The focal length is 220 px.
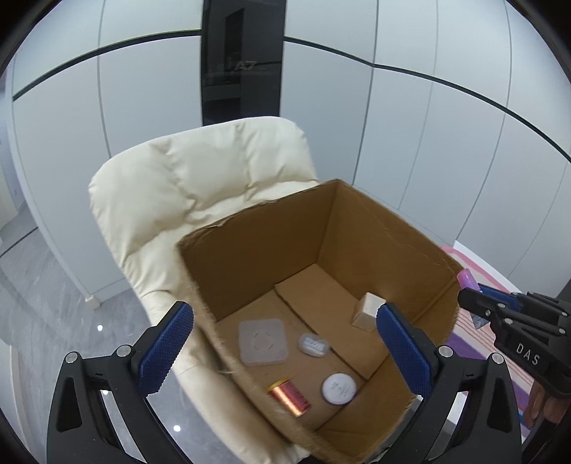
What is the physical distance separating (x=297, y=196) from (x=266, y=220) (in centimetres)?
6.0

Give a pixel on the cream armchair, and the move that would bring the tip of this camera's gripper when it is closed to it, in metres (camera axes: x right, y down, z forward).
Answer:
(200, 186), offset (-0.165, -0.143, 0.272)

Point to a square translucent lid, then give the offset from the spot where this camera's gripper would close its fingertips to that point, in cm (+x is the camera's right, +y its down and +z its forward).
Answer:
(263, 341), offset (-3.3, 13.1, 20.3)

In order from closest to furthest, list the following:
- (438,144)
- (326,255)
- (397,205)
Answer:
(326,255) < (438,144) < (397,205)

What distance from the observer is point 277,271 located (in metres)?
0.413

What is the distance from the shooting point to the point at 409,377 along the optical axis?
64 mm

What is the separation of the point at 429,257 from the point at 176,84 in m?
0.875

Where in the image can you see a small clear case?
(313,344)

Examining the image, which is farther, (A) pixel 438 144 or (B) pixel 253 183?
(A) pixel 438 144

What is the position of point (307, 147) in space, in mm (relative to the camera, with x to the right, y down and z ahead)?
(59, -236, 515)

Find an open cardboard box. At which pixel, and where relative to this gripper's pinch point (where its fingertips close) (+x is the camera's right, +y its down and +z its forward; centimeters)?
(389, 232), offset (17.3, -4.8, 19.8)

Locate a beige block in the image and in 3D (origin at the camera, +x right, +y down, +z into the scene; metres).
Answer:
(368, 311), at (0.152, 0.127, 0.361)

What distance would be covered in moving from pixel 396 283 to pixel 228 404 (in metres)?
0.327

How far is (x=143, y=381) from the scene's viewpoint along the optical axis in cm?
5.3

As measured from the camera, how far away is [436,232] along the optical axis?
1187 mm

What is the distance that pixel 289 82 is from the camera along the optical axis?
81.5cm

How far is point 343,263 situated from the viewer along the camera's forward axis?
44.0cm

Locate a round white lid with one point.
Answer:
(339, 389)

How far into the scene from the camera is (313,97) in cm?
94.6

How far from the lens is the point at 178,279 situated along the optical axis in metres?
0.343

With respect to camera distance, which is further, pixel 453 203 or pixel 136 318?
pixel 453 203

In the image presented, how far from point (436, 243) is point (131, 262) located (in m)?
1.573

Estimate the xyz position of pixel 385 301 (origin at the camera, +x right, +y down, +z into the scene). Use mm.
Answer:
(199, 118, 382)
